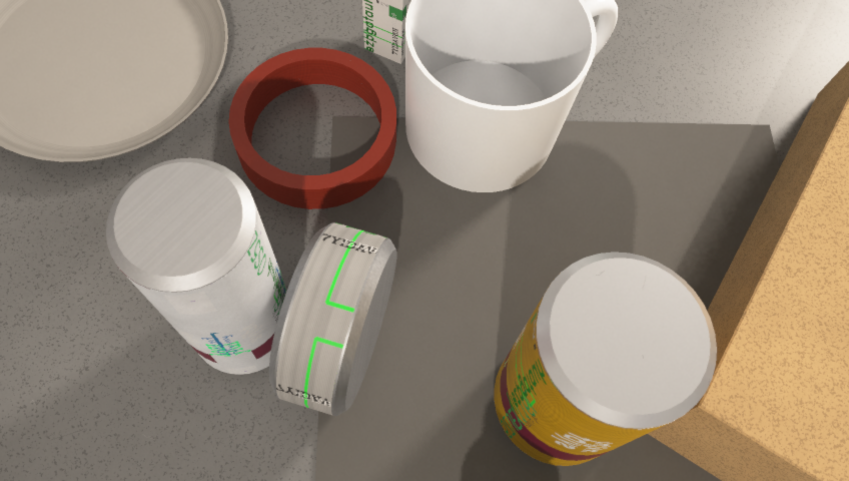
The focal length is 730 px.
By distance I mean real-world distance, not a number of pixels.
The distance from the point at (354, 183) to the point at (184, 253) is 15 cm.
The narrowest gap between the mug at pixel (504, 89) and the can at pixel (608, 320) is 9 cm.
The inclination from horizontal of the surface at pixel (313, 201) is 90°.
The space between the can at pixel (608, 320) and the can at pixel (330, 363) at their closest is 6 cm.
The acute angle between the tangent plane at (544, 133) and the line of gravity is 2°.
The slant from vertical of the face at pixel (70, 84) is 90°.
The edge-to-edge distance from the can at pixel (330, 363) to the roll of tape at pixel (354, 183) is 4 cm.
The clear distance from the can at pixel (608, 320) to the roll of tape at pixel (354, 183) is 12 cm.
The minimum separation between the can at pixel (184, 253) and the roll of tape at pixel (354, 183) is 5 cm.
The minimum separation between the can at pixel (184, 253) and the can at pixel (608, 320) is 11 cm.
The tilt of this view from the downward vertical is 24°.
